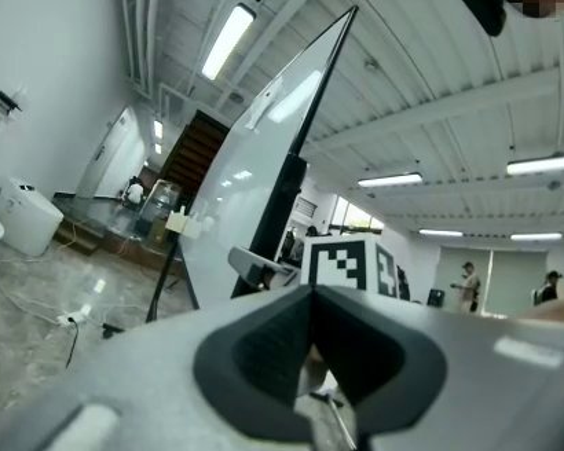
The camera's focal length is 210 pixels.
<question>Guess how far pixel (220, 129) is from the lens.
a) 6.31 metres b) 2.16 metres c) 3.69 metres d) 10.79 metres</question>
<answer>c)</answer>
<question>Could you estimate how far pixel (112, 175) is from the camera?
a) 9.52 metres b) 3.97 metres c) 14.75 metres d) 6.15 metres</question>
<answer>b)</answer>
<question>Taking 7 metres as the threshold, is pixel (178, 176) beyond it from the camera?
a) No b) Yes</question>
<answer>a)</answer>
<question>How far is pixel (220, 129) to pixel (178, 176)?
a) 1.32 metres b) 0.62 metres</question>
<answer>a)</answer>
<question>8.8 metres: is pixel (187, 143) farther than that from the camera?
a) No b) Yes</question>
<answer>a)</answer>
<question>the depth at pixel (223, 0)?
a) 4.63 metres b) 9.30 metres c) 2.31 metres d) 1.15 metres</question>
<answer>d)</answer>
